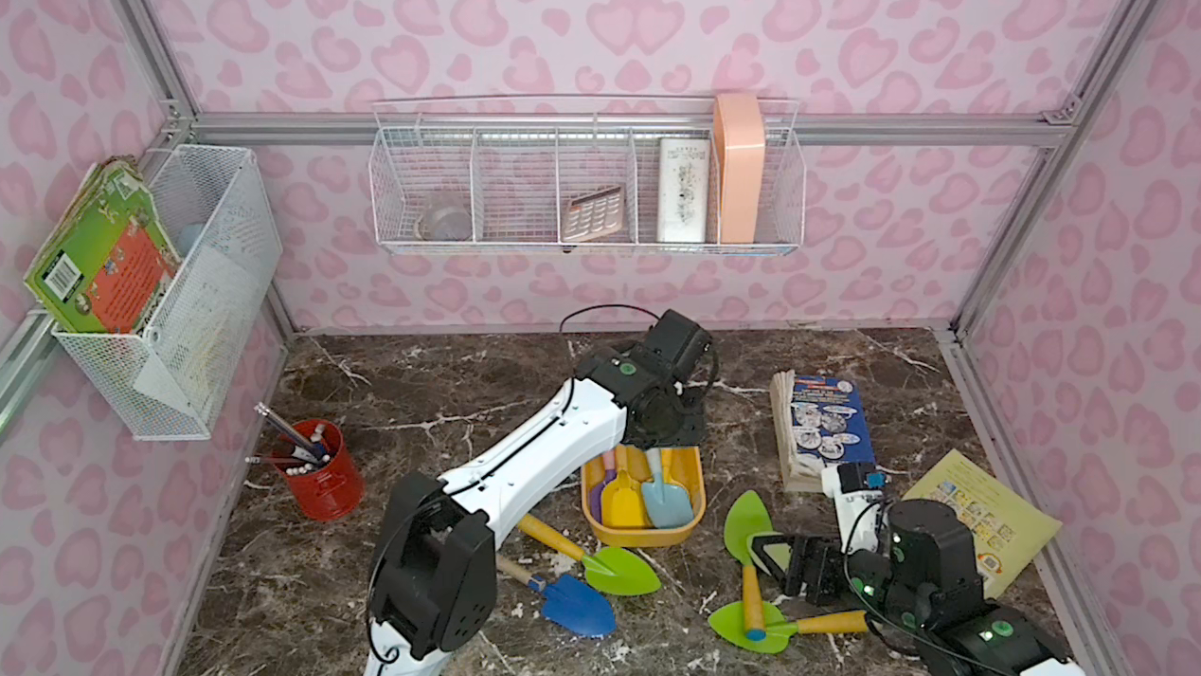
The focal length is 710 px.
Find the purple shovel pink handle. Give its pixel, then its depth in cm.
(597, 494), 100.6 cm
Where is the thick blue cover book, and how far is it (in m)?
(821, 423), 1.072 m
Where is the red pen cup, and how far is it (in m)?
(311, 454), 0.970 m
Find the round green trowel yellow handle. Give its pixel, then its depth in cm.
(730, 620), 89.4 cm
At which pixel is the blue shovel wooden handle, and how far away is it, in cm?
(572, 602), 91.8 cm
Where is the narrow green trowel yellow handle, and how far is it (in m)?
(749, 517), 0.987 m
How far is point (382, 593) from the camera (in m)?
0.577
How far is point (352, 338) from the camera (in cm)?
123.4
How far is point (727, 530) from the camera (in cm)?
96.7
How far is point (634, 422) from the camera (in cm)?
66.7
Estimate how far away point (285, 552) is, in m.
0.971
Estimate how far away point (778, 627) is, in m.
0.890
